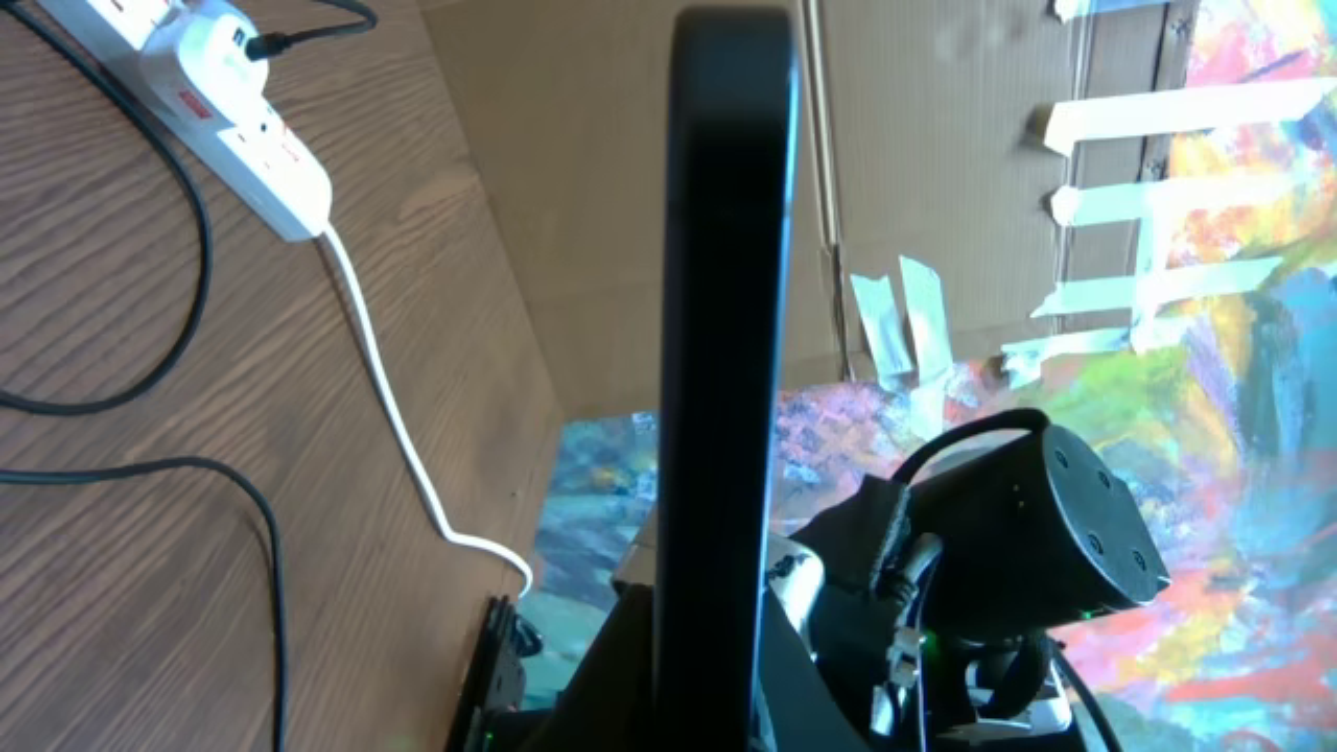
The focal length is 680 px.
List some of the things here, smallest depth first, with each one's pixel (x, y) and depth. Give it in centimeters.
- black cable: [1026, 673], 25.2 cm
- white power strip: [186, 63], 34.6 cm
- white plug adapter: [197, 63], 34.9 cm
- black cable: [266, 44], 38.4 cm
- light green tape strip: [1166, 111], 81.2 cm
- brown cardboard sheet: [560, 103], 81.9 cm
- light green tape strip: [1070, 207], 87.7 cm
- light green tape strip: [1233, 276], 92.4 cm
- light green tape strip: [926, 310], 96.1 cm
- light green tape strip: [880, 316], 96.6 cm
- light green tape strip: [1022, 362], 100.1 cm
- colorful painted backdrop: [1225, 439], 106.1 cm

